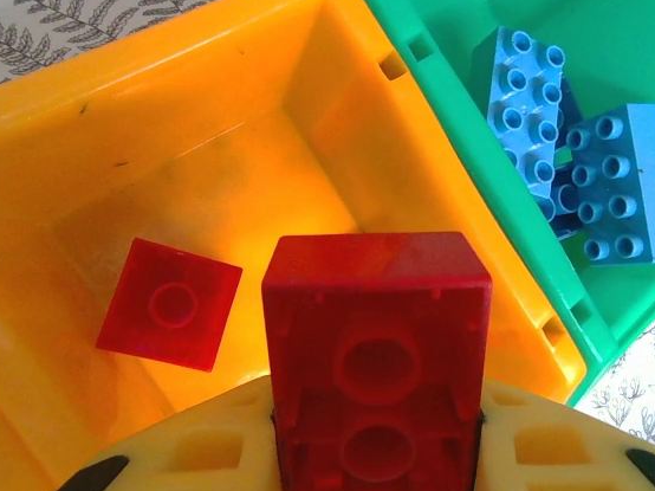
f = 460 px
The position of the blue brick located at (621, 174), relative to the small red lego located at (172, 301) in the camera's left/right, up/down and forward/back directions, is 157 mm right, 43 mm up and 45 mm forward.
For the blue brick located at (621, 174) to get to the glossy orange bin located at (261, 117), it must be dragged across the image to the left.
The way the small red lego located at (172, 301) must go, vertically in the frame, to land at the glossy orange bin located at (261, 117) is up.
